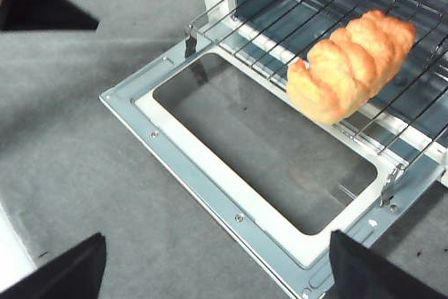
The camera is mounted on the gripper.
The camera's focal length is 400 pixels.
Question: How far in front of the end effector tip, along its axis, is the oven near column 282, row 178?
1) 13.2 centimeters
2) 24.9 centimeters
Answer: 2

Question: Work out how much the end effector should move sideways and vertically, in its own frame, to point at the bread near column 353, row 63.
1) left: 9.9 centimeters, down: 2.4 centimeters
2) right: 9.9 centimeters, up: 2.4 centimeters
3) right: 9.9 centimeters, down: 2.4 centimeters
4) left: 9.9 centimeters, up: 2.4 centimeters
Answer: 2

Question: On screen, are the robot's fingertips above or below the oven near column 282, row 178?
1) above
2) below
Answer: 2

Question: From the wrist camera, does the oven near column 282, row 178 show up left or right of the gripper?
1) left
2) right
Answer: 2

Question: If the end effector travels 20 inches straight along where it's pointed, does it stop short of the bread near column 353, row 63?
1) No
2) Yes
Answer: 1

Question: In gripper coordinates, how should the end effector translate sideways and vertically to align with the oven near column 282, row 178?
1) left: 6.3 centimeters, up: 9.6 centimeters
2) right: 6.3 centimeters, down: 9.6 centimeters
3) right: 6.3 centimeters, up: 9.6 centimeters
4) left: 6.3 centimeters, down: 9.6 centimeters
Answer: 2

